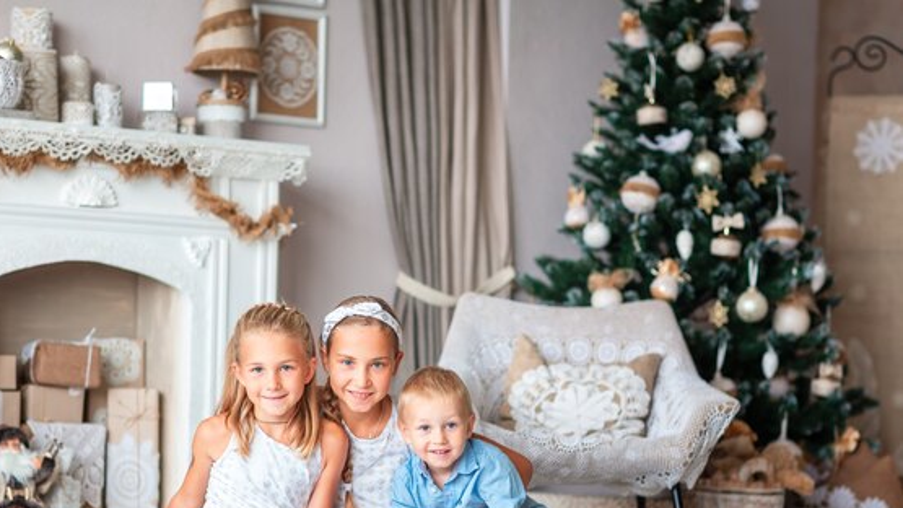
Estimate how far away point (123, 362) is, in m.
5.45
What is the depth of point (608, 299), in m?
5.61
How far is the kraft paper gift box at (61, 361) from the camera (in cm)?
518.4
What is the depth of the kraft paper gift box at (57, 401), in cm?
518.4
